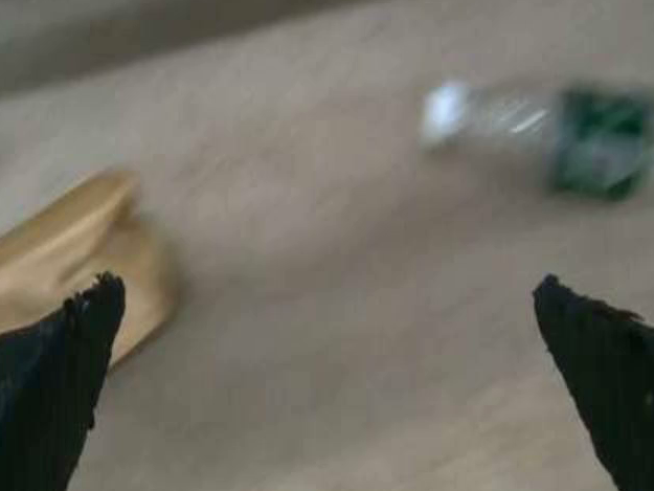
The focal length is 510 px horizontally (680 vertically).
sensor-to-spot at (x=66, y=5) distance: 54.8cm
the spot at (x=477, y=155) camera distance: 44.2cm
measured distance the spot at (x=411, y=381) to the spot at (x=66, y=5): 47.9cm
the spot at (x=485, y=22) range from camera: 53.8cm
the spot at (x=314, y=295) camera distance: 36.8cm
the spot at (x=37, y=286) z-depth: 30.3cm
real distance the spot at (x=276, y=330) to the spot at (x=477, y=155): 21.0cm
Distance (the spot at (x=485, y=22), the spot at (x=314, y=295)): 30.8cm
